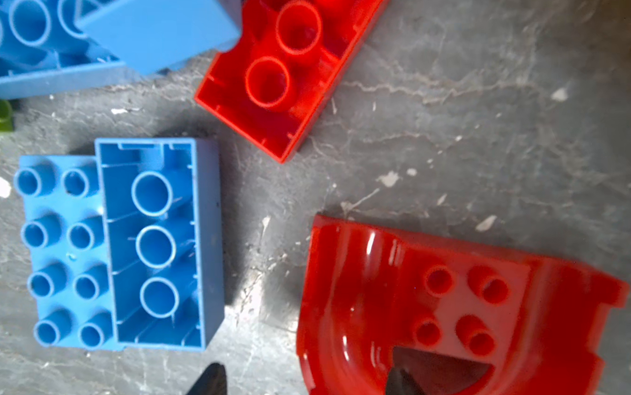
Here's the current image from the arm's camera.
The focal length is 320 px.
Between the spot at pixel (x=118, y=22) and the curved red brick located at (x=460, y=302), the one closer to the camera is the spot at pixel (x=118, y=22).
The range from the camera to the spot at pixel (x=604, y=91) is 0.105 metres.
Measured in 3D, the distance from the spot at pixel (x=604, y=91) to the curved red brick located at (x=460, y=302) is 0.080 metres.
The straight-line distance between the spot at pixel (x=218, y=202) and the spot at pixel (x=243, y=223) is 0.014 metres.
The distance separating the spot at pixel (x=126, y=200) and the spot at pixel (x=20, y=39) is roughly 0.053 metres.
